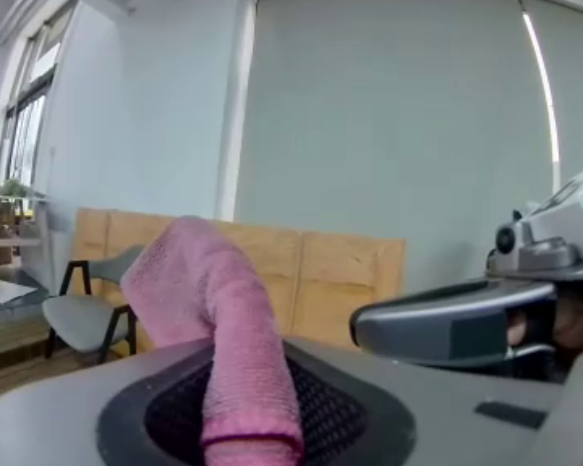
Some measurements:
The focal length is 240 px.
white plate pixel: can't see any white plate
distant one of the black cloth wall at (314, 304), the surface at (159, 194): not visible
distance from camera to the surface at (348, 201): 1.2 meters
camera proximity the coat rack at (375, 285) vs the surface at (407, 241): no coat rack visible
3D dist the surface at (272, 13) to the cloth at (232, 340): 1.9 meters
